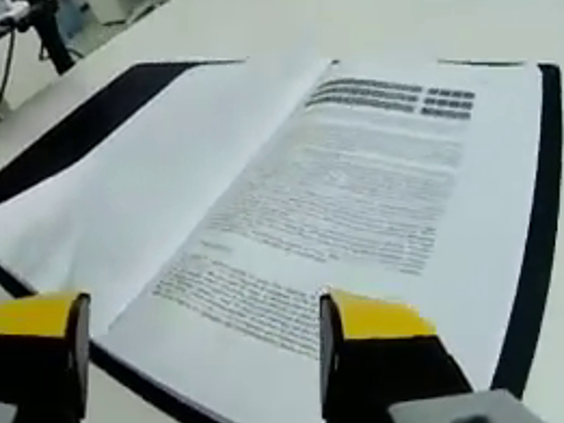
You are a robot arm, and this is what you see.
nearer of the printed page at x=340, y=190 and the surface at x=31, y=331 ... The surface at x=31, y=331.
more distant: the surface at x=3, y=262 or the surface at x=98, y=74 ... The surface at x=98, y=74.
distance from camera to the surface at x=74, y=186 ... 14.1 inches.
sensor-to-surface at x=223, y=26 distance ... 22.4 inches.
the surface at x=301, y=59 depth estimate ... 16.6 inches.
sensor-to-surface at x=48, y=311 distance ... 3.7 inches.
